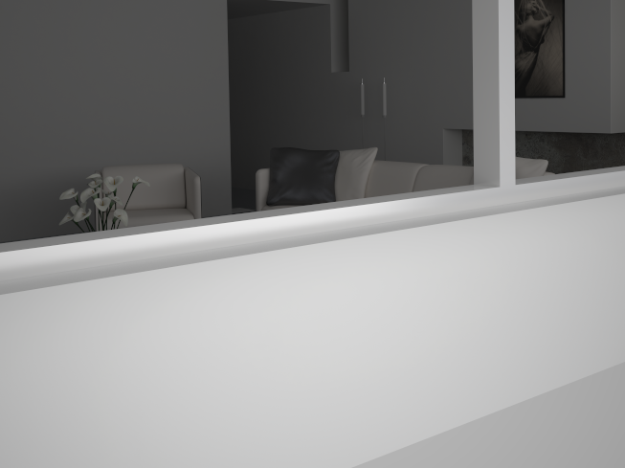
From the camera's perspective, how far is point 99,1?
7696 millimetres

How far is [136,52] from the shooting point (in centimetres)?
799

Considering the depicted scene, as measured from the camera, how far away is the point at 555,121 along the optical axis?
7276 mm

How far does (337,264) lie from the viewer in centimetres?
277

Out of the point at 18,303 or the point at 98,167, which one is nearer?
the point at 18,303

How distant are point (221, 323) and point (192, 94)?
20.4 ft

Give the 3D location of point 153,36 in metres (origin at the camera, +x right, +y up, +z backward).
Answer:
(-1.56, 1.92, -8.09)

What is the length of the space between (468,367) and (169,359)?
129 centimetres

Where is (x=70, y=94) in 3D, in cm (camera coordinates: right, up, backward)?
(-223, 128, -765)

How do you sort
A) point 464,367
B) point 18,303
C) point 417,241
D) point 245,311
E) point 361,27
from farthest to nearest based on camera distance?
point 361,27
point 464,367
point 417,241
point 245,311
point 18,303

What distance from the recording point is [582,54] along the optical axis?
6.97 meters

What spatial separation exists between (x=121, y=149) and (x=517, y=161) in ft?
13.4

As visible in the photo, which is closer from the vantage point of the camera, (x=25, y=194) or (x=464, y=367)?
(x=464, y=367)

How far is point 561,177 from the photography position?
9.86 feet

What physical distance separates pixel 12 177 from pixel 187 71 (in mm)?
2016

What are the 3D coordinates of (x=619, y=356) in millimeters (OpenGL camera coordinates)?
(1388, -548, -3896)

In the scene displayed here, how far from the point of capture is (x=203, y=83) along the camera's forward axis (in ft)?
27.9

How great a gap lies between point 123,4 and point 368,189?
3191mm

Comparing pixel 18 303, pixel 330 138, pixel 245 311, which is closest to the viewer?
pixel 18 303

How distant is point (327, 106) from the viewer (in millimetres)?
9660

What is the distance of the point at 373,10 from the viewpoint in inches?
349

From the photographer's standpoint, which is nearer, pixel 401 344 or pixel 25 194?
pixel 401 344

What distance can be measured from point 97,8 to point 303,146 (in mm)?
3249
